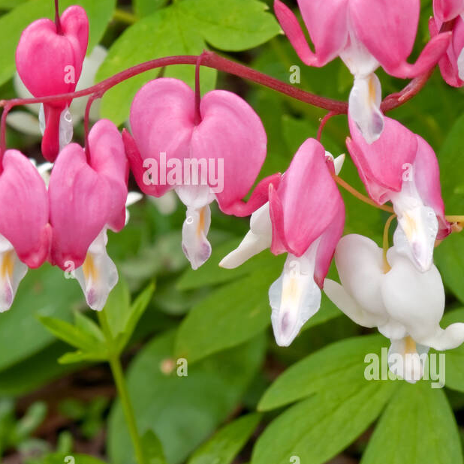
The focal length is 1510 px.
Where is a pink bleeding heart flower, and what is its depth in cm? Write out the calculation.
Location: (296, 236)
Endpoints: (279, 344), (312, 139)
Apparent size = sqrt((312 - 279)**2 + (344 - 139)**2) = 208 px
Physical size ~ 4.1 cm
Distance from the camera = focal length * physical size / apparent size = 1510 * 4.1 / 208 = 29.8 cm
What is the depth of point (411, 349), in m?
0.313
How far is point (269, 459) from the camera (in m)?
0.356
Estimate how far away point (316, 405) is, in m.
0.360
